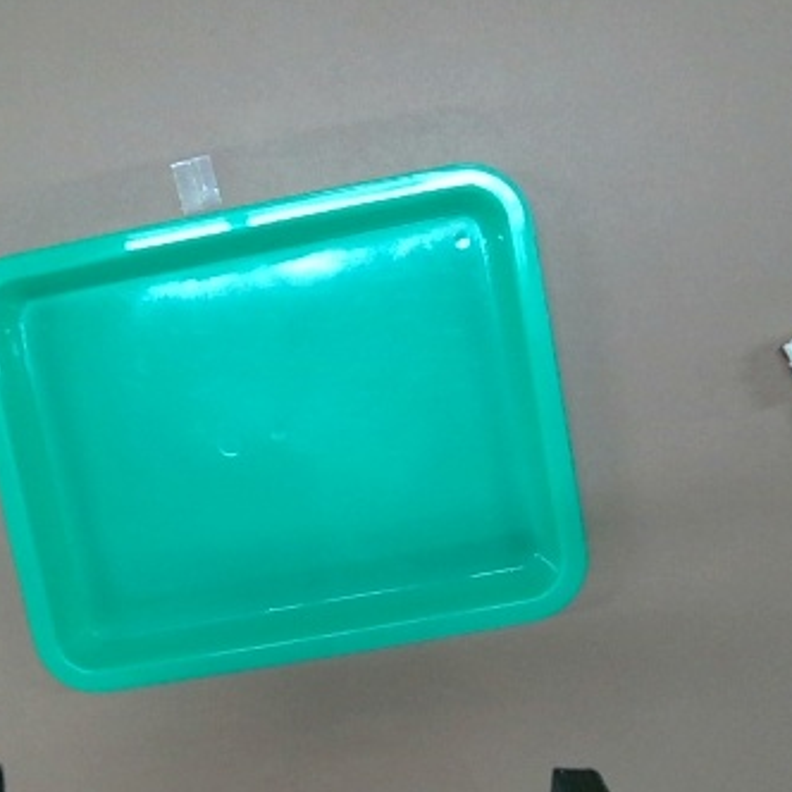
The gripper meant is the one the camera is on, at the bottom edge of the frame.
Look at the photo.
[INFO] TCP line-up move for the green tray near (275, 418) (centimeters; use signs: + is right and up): (-2.9, 4.0)
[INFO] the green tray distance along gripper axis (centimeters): 40.2
